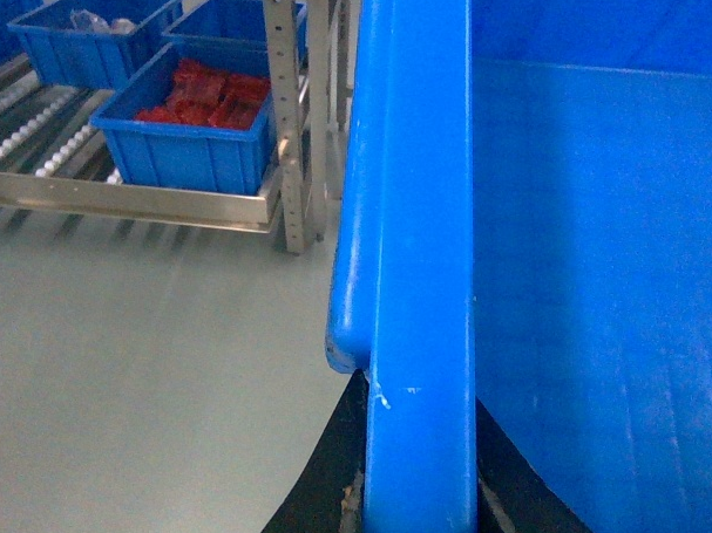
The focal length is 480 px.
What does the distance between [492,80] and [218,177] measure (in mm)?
879

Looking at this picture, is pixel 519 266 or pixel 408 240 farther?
pixel 519 266

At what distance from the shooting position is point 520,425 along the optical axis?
20.6 cm

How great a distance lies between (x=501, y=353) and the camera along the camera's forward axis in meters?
0.24

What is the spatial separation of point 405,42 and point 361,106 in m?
0.01

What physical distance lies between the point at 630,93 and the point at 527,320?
0.532ft

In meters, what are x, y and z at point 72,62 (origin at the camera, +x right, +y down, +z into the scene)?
(-0.863, -0.622, 1.453)

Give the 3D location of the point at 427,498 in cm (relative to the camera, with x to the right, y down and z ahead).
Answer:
(0.9, 3.1, 6.1)

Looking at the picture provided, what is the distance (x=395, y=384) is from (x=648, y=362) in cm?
21.3

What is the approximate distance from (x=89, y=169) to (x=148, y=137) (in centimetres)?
39.9

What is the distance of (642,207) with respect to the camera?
0.25 metres

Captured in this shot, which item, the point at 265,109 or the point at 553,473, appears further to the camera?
the point at 265,109

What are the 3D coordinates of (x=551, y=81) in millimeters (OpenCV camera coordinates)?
(121, -115, 291)

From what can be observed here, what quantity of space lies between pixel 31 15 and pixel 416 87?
6.015 feet

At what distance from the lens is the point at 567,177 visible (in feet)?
0.88

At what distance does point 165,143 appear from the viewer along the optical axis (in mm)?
1027

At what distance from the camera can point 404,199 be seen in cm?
7.6

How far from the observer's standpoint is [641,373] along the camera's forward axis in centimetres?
22.3

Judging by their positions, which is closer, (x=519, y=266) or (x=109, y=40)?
(x=519, y=266)

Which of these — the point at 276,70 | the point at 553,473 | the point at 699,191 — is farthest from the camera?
the point at 276,70

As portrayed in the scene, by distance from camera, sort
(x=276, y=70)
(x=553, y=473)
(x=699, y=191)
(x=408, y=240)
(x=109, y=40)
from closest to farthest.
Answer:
(x=408, y=240), (x=553, y=473), (x=699, y=191), (x=276, y=70), (x=109, y=40)

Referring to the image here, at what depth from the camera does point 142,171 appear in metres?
1.08

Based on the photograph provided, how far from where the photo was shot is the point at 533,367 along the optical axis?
232 millimetres
